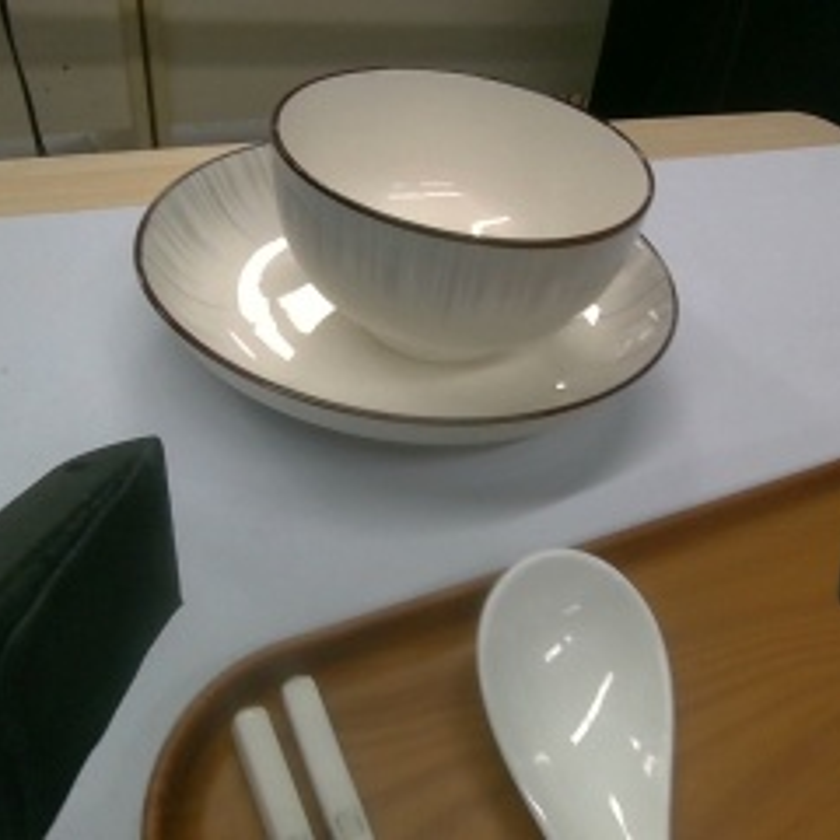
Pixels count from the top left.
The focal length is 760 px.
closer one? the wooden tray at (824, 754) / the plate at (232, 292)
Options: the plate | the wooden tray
the wooden tray

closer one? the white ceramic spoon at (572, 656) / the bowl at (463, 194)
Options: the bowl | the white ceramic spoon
the white ceramic spoon

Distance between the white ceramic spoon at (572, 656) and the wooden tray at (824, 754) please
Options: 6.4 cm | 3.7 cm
6.4 cm

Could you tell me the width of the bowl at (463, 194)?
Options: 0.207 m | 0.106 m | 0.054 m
0.106 m

